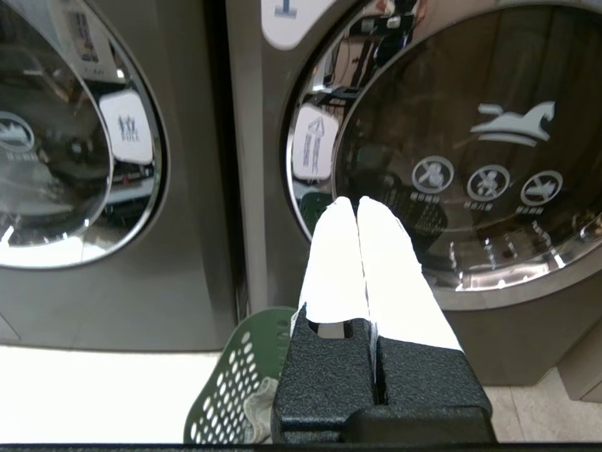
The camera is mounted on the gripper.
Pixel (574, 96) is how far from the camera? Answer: Around 0.452 meters.
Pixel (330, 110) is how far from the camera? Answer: Around 0.478 meters.
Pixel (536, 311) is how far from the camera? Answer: Around 0.710 meters.
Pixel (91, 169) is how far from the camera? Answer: Around 0.598 meters.
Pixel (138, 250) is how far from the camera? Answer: Around 0.692 meters.
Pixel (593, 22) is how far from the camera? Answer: Around 0.393 meters.
